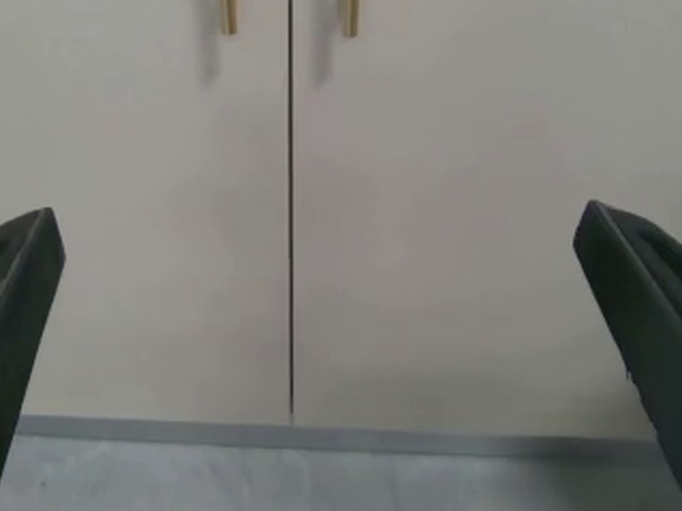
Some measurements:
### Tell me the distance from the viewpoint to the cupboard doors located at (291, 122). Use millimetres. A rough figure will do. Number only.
528

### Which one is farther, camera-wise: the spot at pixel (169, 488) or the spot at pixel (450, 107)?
spot at pixel (169, 488)

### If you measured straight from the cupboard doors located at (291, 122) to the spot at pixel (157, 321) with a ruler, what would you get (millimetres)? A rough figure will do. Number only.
245

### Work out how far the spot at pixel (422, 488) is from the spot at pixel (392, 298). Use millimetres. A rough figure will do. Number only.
293

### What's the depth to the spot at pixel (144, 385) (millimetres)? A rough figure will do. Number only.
704

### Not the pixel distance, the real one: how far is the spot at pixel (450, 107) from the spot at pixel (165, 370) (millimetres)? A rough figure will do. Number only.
381

